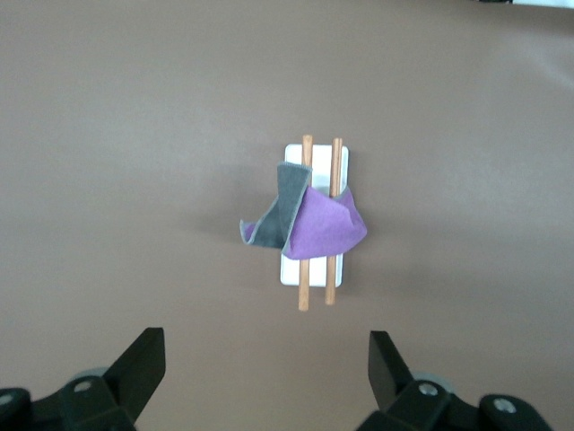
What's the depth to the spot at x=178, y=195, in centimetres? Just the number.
60.9
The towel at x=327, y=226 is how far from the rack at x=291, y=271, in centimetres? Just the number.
17.1
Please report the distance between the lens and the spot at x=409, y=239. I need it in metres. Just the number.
0.599
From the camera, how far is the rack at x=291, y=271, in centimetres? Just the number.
60.3
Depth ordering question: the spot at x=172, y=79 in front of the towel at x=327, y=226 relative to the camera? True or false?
false
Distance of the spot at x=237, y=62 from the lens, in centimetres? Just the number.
58.4
